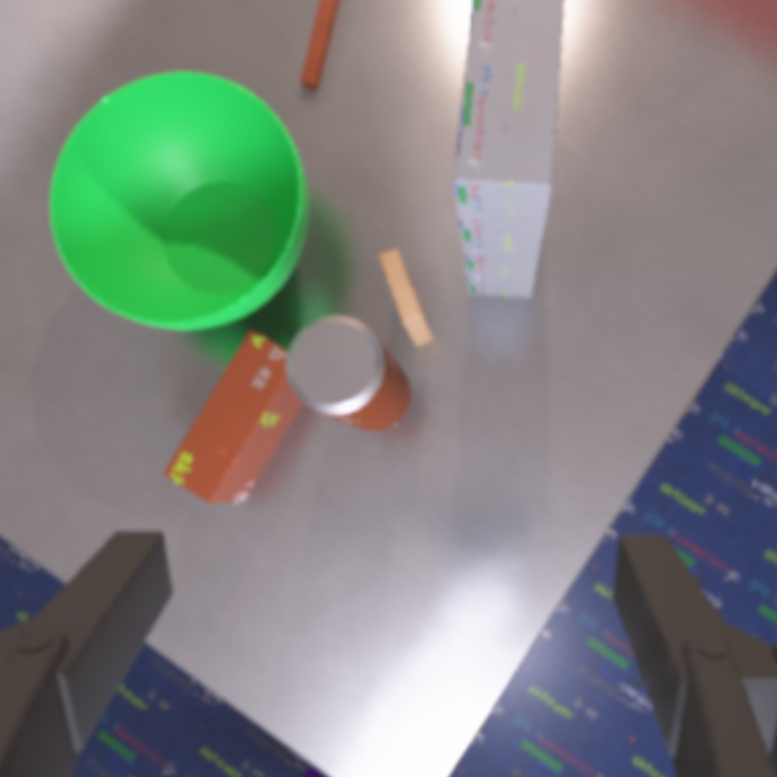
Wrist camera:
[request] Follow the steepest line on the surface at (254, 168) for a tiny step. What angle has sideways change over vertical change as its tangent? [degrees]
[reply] 44
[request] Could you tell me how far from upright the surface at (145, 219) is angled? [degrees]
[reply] 45
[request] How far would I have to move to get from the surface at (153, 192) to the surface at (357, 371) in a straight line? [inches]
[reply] 10.1
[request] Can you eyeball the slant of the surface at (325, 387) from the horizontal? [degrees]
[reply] 1
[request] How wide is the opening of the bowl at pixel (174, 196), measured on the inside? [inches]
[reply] 6.2
